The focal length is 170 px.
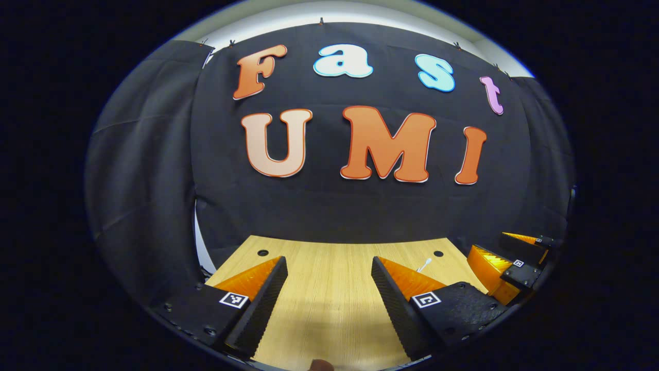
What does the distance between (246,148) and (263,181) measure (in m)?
0.109

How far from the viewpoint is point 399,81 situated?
0.284 m

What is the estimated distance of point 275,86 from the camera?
312 millimetres

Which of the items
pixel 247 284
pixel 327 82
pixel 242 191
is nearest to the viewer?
pixel 247 284

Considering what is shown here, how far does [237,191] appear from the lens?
1.386ft

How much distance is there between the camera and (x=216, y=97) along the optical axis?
1.057 feet

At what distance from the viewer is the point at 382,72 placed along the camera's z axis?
0.280 metres

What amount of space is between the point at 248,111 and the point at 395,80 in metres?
0.370

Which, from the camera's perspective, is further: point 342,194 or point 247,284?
point 342,194

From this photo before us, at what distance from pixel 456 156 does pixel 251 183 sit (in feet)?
1.850

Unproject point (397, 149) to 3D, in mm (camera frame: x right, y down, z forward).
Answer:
(158, -103, 348)

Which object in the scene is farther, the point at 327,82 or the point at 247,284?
the point at 327,82

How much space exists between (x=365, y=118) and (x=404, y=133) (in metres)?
0.100

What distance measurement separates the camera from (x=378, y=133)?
1.114 ft

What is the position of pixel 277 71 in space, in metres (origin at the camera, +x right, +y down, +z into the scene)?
(-0.127, -0.328, 0.293)

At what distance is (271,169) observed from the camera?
390 millimetres

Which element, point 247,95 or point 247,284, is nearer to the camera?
point 247,284

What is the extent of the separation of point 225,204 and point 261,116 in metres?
0.314

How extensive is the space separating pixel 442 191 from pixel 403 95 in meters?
0.306

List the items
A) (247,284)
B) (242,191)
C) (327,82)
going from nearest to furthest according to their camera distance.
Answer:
(247,284)
(327,82)
(242,191)

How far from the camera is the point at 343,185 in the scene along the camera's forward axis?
0.396 meters

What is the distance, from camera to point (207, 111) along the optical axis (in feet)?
1.105

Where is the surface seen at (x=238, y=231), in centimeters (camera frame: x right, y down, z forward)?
(-29.8, 16.1, 46.6)
